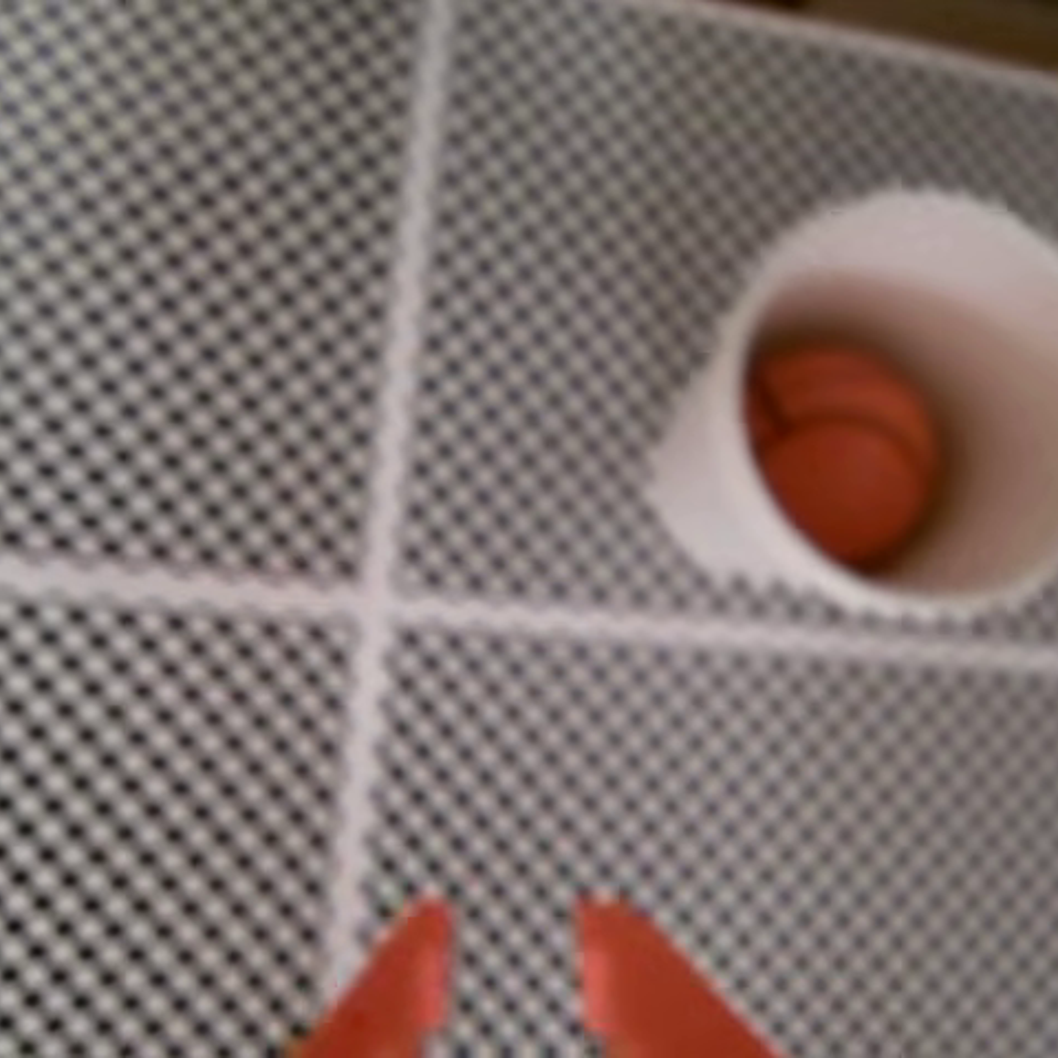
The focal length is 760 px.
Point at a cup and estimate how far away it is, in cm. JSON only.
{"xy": [981, 309], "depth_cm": 18.6}
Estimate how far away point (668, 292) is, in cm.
25.1
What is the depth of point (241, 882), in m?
0.225
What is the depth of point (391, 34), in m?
0.233
